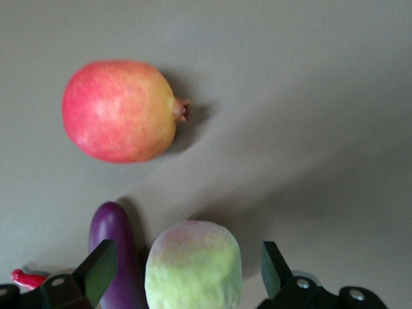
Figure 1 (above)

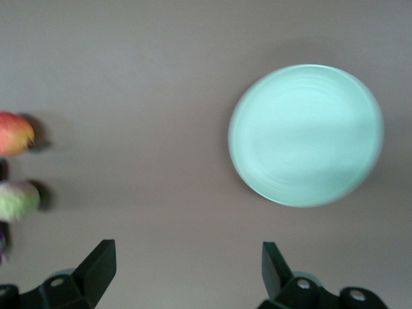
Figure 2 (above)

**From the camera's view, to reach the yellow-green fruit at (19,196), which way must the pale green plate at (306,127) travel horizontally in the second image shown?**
left

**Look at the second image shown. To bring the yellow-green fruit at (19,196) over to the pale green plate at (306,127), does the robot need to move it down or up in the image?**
up

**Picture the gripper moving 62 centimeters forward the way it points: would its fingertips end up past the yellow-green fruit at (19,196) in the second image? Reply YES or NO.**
YES

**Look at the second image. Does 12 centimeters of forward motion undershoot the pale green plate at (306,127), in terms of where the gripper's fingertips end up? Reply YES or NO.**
YES

